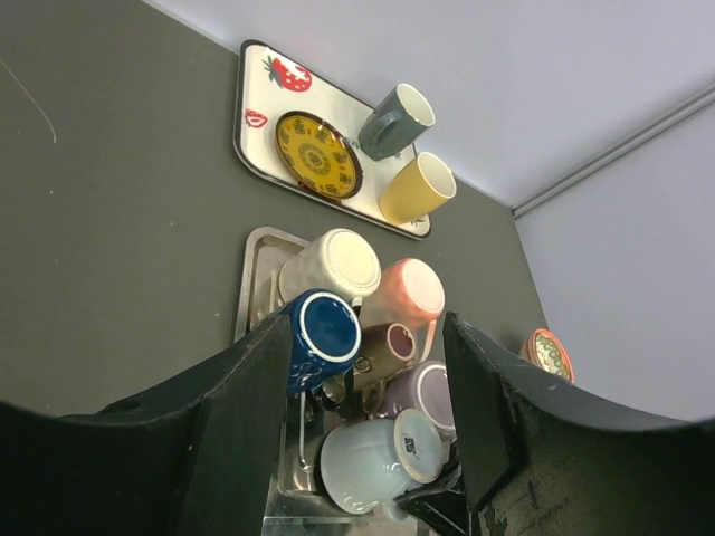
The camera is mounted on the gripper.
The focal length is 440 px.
farther from camera: the spot at pixel (79, 18) or the spot at pixel (628, 326)?
=> The spot at pixel (628, 326)
farther from camera: the spot at pixel (621, 239) or the spot at pixel (144, 162)?
=> The spot at pixel (621, 239)
farther from camera: the spot at pixel (516, 503) or the spot at pixel (589, 242)?
=> The spot at pixel (589, 242)
